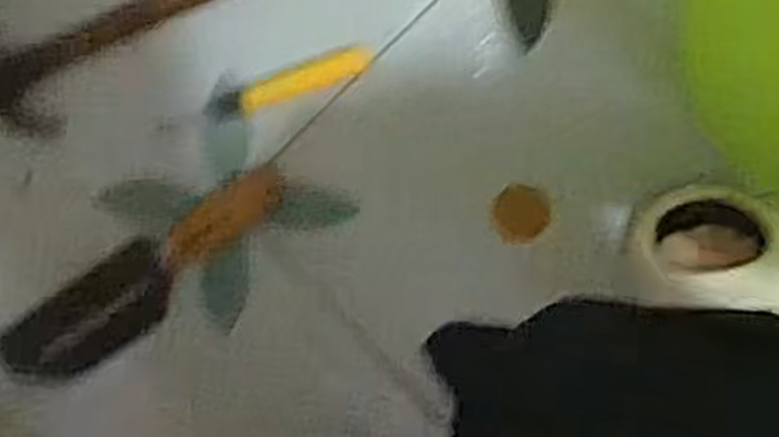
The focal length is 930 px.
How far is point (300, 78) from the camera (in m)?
0.671
